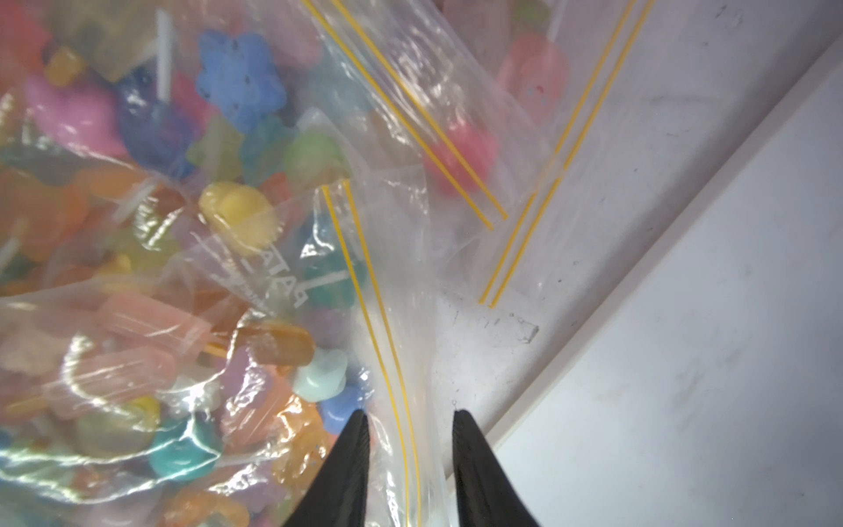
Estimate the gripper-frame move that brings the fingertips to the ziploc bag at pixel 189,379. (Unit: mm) left 71 millimeters, up 14 millimeters and forward 5 millimeters
